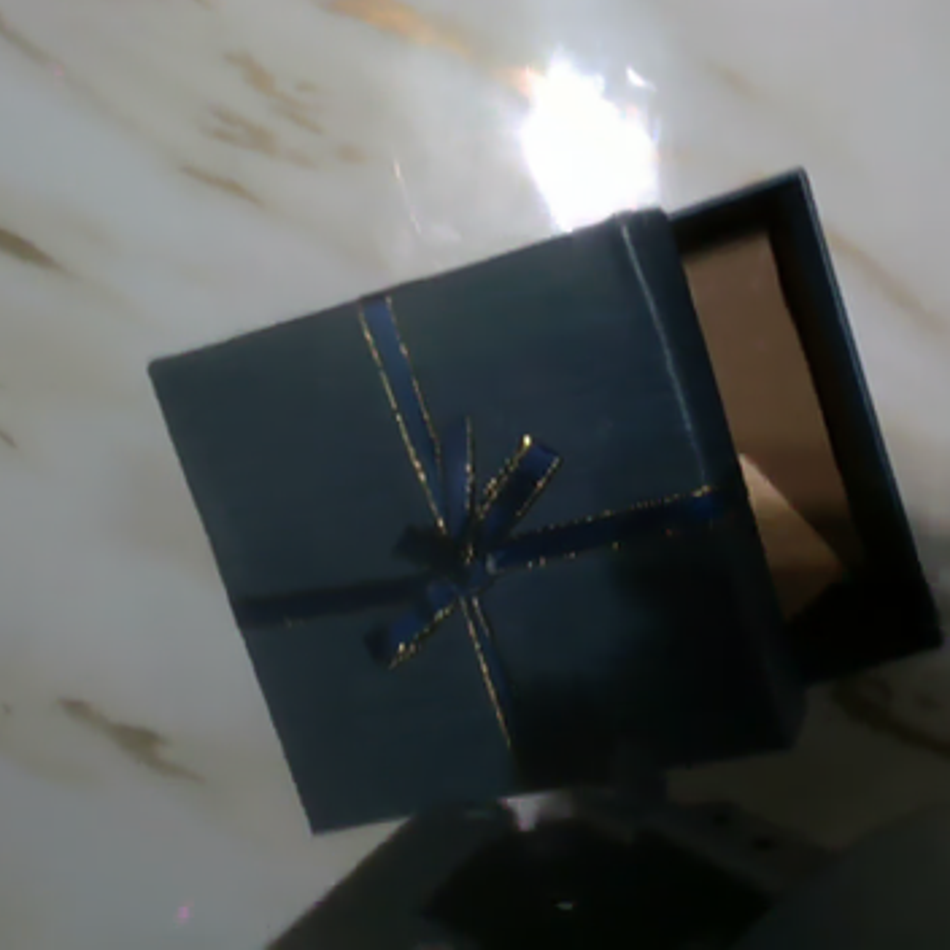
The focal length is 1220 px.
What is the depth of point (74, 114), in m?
0.40
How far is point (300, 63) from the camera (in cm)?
40.1
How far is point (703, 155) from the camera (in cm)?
40.7
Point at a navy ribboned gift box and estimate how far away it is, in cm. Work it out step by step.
Position in the image: (541, 468)
Edges: (475, 264), (627, 776)
Apparent size = √((627 - 475)² + (776 - 264)²) = 534 px
Physical size ≈ 14.6 cm
Distance from the camera = focal length × physical size / apparent size = 1220 × 14.6 / 534 = 33.4 cm
